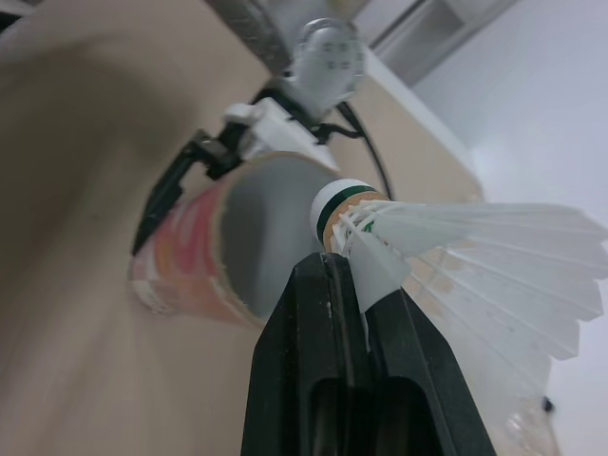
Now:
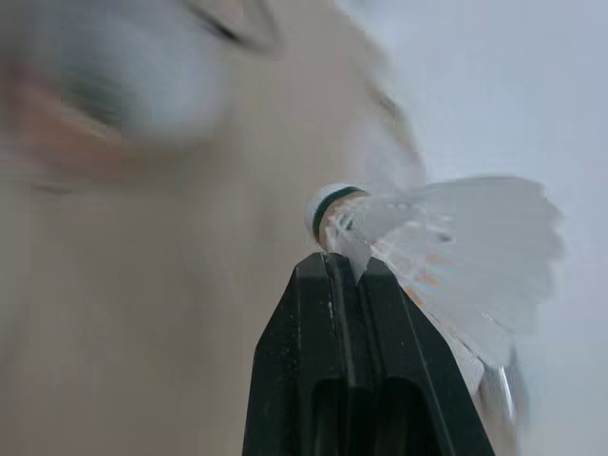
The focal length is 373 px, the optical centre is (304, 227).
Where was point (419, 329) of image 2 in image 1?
on the gripper
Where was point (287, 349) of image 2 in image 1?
on the gripper
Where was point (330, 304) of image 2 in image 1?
on the gripper
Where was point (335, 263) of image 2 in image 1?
on the gripper
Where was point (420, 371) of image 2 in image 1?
on the gripper
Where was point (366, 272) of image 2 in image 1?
on the gripper
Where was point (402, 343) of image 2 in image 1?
on the gripper
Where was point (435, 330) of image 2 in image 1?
on the gripper
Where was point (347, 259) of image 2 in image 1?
on the gripper
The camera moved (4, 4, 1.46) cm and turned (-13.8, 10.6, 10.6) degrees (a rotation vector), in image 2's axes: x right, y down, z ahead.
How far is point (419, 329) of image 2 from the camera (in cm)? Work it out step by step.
Same point in image 1: it moves with the camera, so can't triangulate
Estimated depth ~ 6.5 cm
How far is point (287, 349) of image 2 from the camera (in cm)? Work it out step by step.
Same point in image 1: it moves with the camera, so can't triangulate
Estimated depth ~ 6.2 cm
